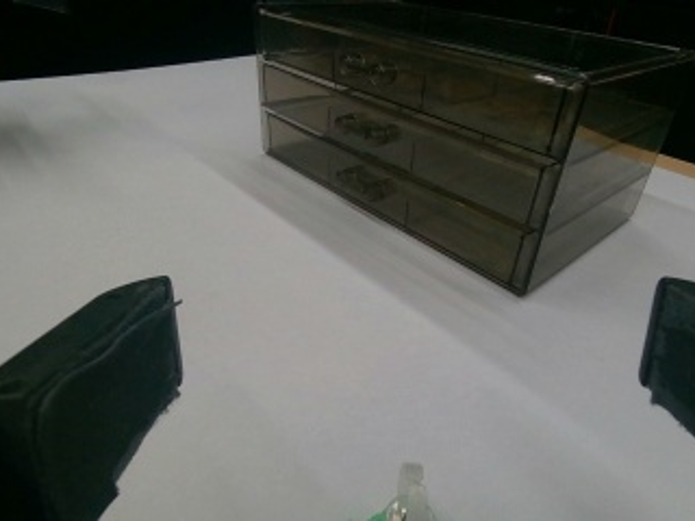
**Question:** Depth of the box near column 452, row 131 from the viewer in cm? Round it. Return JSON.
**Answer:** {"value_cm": 23}

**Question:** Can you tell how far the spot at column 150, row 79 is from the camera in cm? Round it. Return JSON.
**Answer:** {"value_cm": 56}

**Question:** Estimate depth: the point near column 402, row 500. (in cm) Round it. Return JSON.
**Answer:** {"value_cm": 14}

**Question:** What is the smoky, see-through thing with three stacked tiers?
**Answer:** A small drawer organizer

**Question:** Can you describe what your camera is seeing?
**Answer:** A smoky see-through organizer with three drawers stands on a white surface, with dark gripper fingers at either side and a small clear and green item partly in view at the bottom.

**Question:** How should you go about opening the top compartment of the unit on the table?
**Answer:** Grip its small front knob gently and pull it straight out without tipping the unit.

